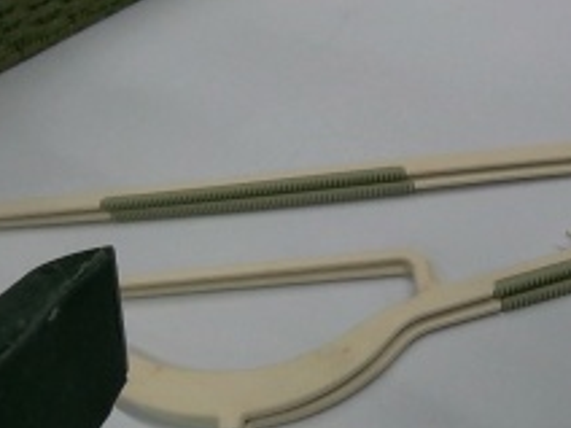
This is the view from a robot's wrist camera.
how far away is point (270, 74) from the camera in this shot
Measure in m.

0.376

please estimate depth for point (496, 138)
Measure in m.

0.297

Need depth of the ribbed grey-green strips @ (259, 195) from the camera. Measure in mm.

288

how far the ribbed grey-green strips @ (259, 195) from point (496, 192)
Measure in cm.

11.3

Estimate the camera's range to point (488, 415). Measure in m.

0.191

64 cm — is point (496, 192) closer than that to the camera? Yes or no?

Yes.

